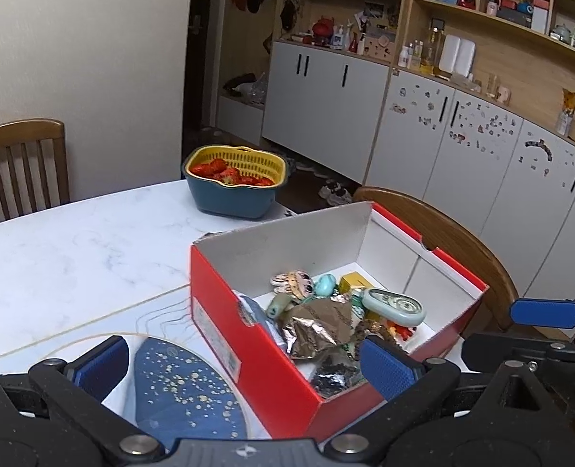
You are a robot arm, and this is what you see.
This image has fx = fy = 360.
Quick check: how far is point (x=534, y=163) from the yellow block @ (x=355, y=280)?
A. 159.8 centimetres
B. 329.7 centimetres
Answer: A
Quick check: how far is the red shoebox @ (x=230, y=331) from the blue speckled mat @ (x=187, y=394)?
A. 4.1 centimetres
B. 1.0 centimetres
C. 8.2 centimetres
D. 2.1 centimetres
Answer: C
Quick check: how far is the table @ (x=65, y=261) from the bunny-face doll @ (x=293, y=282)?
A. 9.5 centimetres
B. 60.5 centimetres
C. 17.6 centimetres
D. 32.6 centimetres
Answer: D
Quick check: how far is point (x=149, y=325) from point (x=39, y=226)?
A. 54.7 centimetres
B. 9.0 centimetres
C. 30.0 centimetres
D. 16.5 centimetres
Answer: C
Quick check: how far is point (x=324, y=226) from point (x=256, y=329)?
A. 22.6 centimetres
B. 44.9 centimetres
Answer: A
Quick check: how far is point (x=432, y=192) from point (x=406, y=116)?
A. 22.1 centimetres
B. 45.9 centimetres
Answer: B
